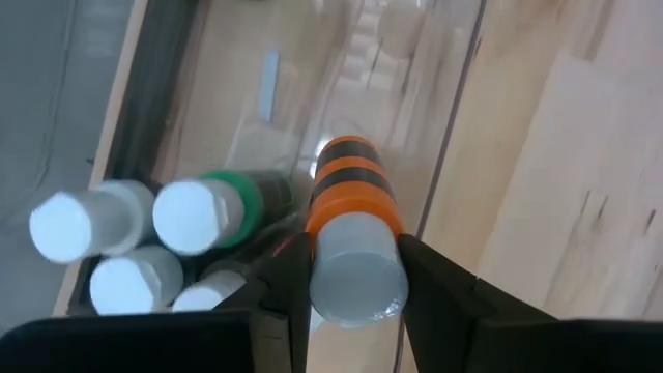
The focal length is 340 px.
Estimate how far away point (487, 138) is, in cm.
20.3
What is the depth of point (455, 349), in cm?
7.1
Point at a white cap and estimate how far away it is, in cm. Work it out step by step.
Pixel: (199, 205)
Opposite edges: (153, 217), (242, 217)
Span in pixels = 242 - 153 = 89 px
Real span ≈ 3.1 cm
Depth = focal length · real span / span in pixels = 340 · 3.1 / 89 = 11.8 cm
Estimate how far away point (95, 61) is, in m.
0.23
